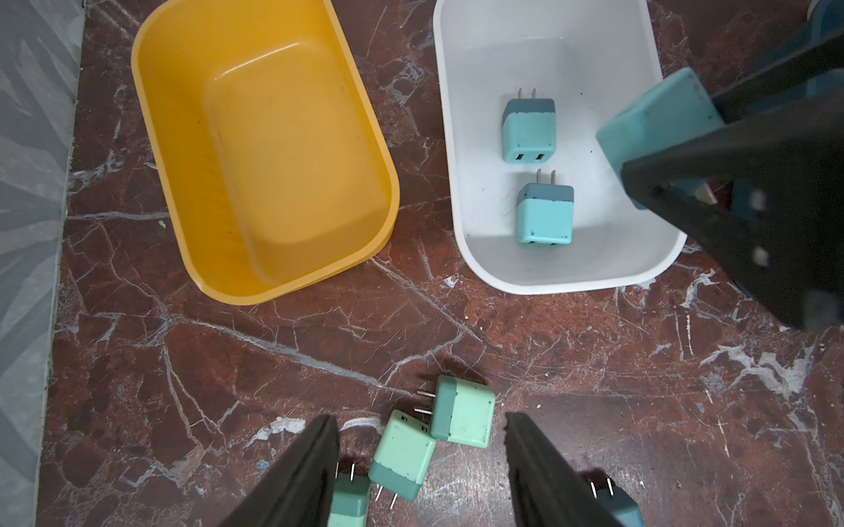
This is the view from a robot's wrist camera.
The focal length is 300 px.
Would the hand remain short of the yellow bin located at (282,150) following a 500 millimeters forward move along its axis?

No.

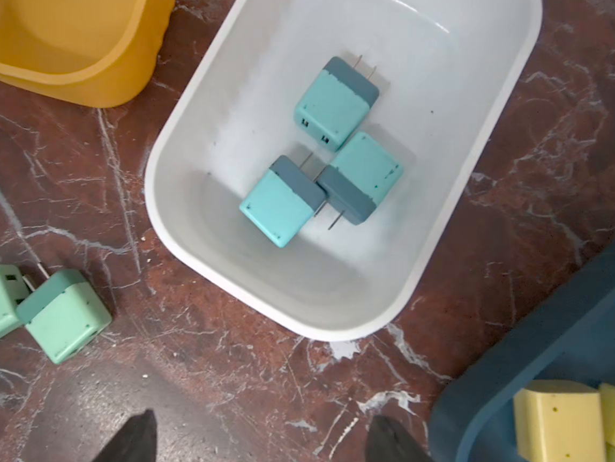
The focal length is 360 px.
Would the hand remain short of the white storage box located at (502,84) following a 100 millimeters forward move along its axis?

Yes.

